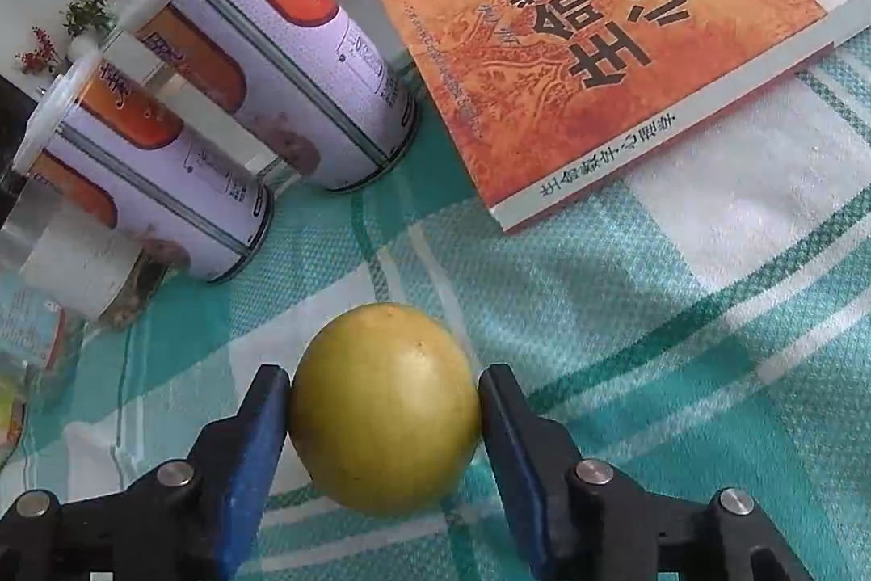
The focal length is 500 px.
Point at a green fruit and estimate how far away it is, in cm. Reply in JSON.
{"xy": [385, 414], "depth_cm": 9.3}
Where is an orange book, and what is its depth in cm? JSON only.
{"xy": [605, 17], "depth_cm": 14.1}
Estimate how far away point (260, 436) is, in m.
0.090
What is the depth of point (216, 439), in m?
0.085
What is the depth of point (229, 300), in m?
0.232
